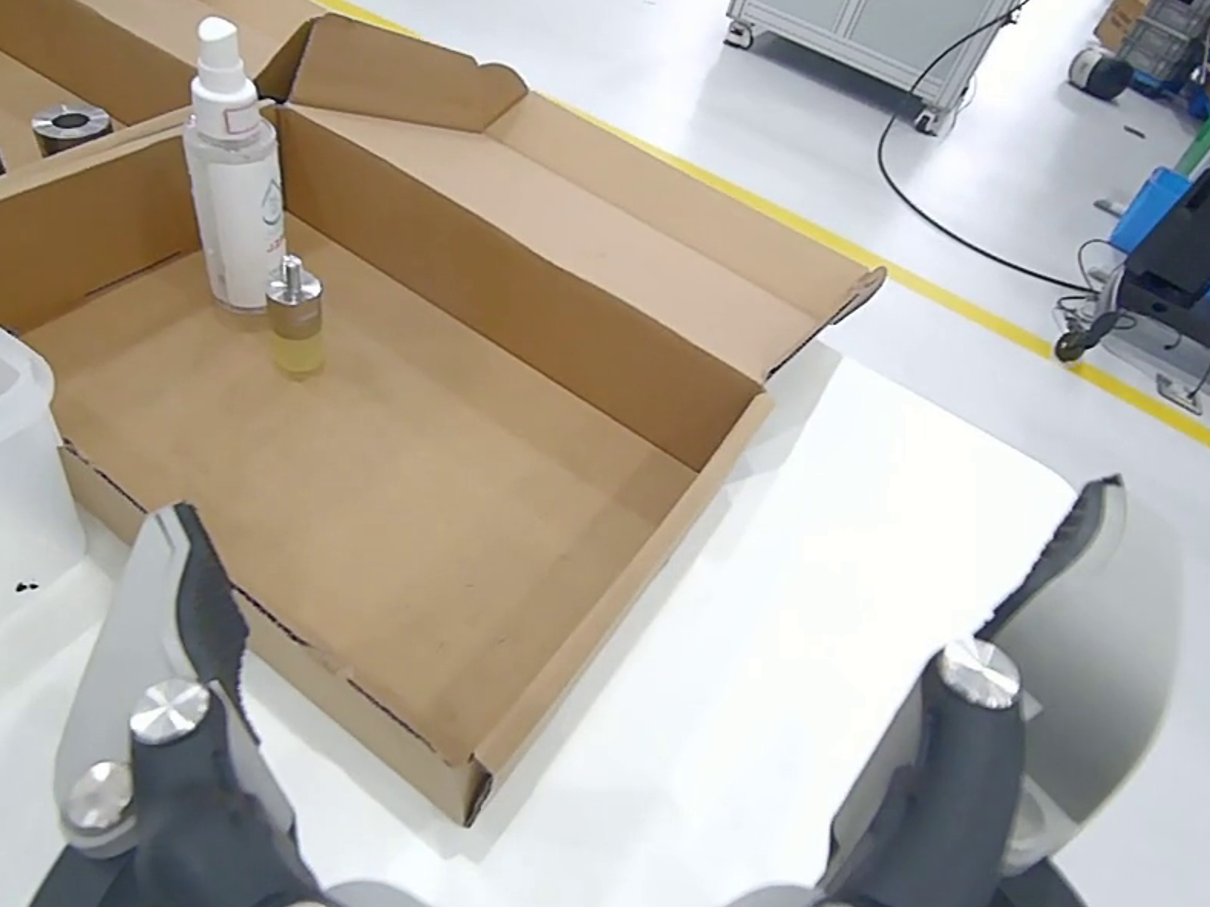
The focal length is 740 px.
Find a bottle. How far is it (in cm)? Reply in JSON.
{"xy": [227, 141], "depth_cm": 32.5}
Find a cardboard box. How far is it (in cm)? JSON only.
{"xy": [561, 327], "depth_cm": 39.7}
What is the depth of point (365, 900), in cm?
6.2
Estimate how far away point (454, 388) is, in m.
0.396
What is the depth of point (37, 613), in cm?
27.6
